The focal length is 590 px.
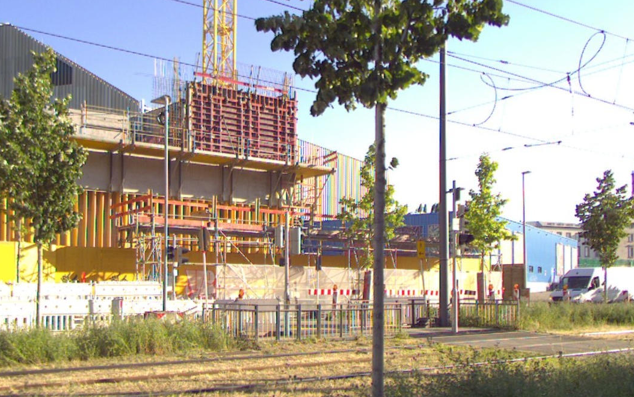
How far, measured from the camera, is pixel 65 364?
9.85m

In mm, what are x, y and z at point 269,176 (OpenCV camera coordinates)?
(-2723, -1198, 33778)

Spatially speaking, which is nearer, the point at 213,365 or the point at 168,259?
the point at 213,365

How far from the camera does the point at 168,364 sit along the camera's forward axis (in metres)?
10.0

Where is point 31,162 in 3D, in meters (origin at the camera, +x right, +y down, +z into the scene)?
(-6.23, -0.78, 12.45)

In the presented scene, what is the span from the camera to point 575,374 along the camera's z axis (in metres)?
7.33

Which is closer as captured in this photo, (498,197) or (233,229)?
(233,229)

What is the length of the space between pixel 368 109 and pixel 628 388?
454cm

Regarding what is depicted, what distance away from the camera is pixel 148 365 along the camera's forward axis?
9906 mm

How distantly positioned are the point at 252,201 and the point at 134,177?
6199 millimetres

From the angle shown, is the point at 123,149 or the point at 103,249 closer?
the point at 103,249

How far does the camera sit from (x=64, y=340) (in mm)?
10912

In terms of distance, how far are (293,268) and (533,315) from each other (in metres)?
13.3

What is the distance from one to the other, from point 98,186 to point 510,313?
18.8m

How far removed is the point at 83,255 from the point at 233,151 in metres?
9.45

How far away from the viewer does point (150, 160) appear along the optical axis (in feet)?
96.5

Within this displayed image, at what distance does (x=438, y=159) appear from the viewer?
22.0 m

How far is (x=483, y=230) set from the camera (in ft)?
113

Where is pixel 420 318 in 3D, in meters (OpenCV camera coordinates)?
(3.55, 4.02, 20.86)

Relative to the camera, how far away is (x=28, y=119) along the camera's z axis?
12.7 m

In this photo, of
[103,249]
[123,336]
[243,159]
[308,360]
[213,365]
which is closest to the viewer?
[213,365]

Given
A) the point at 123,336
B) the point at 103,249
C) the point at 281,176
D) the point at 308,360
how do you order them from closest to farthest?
the point at 308,360
the point at 123,336
the point at 103,249
the point at 281,176

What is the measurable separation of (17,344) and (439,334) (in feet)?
34.9
